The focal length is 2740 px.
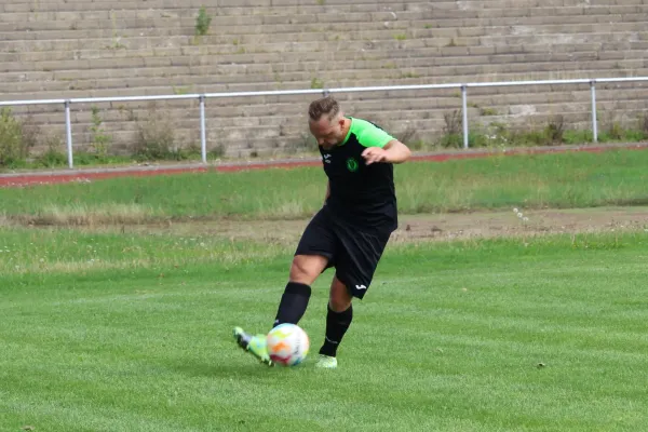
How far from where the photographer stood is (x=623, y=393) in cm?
1590

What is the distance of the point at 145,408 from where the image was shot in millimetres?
15766

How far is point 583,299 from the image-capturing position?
80.7ft

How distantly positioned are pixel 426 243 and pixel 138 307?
12907 millimetres

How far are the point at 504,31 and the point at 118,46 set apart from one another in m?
12.8

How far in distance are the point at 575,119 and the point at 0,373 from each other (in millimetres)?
54529

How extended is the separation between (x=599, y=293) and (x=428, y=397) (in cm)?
956

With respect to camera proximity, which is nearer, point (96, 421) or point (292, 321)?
point (96, 421)

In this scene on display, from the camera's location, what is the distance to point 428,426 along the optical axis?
568 inches

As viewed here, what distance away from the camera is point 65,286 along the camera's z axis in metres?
31.6

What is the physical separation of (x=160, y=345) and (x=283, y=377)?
10.2 feet

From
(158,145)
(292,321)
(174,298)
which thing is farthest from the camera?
(158,145)

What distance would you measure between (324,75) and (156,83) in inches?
212

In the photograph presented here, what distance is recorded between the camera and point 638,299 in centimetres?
2423

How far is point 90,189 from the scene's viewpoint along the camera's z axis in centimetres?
5319

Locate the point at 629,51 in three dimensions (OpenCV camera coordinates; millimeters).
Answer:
(8868, -4787, 79625)

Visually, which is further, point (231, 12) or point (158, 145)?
point (231, 12)

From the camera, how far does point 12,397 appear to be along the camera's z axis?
16.7 m

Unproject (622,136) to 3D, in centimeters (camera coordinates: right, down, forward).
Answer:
(760, -202, 6969)

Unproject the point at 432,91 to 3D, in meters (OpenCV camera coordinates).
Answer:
(2.86, -3.28, 72.06)

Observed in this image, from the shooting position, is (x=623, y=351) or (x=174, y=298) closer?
(x=623, y=351)

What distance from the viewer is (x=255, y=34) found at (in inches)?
3009

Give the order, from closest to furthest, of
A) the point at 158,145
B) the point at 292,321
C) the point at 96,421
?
1. the point at 96,421
2. the point at 292,321
3. the point at 158,145
